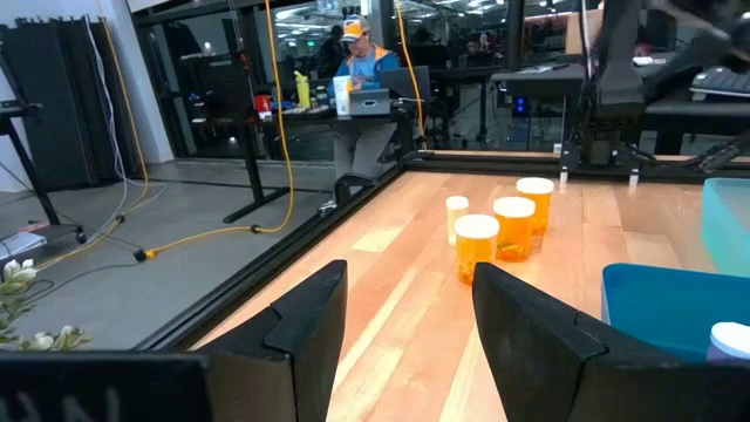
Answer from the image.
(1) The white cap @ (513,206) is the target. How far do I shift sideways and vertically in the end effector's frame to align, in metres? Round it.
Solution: It's 0.14 m to the right and 0.08 m down in the gripper's frame.
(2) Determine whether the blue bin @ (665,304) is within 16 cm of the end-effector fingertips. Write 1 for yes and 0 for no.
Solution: 0
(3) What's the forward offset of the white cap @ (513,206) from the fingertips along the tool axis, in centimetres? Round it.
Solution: The white cap @ (513,206): 31 cm.
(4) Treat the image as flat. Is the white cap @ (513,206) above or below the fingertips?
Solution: The white cap @ (513,206) appears above the fingertips in the image.
